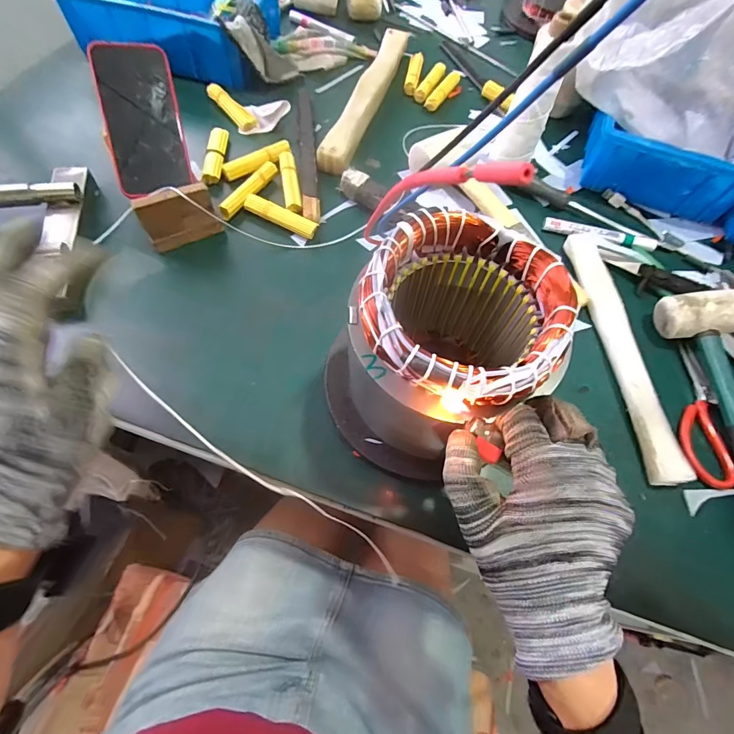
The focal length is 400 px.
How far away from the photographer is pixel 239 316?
445 mm

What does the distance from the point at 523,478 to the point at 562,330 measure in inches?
3.71

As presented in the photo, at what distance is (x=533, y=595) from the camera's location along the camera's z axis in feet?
0.681

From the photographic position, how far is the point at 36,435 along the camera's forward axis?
19.4cm

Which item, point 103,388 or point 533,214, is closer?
point 103,388

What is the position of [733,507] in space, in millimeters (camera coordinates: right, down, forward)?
(344, 132, 373)

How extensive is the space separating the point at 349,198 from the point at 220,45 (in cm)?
30.8

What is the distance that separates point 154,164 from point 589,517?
1.786 feet

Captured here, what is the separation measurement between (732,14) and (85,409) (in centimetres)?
69.8

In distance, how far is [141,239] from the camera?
1.556 ft

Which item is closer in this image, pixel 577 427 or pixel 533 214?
pixel 577 427

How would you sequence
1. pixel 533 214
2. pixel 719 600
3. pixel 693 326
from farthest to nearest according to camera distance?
pixel 533 214, pixel 693 326, pixel 719 600

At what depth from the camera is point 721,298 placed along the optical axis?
41.4 cm

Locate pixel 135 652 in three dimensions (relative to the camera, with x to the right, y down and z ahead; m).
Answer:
(-0.278, 0.342, 0.477)

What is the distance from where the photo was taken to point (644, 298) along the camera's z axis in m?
0.471

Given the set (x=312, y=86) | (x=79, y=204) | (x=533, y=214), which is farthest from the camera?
(x=312, y=86)

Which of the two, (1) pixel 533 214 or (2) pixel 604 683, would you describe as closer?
(2) pixel 604 683

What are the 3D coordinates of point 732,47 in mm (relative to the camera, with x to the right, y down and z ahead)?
(396, -346, 430)

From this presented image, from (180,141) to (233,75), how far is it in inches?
8.77

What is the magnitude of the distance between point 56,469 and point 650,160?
0.661 meters

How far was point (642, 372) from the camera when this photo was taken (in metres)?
0.409

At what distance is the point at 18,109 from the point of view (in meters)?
0.614

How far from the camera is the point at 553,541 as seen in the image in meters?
0.206
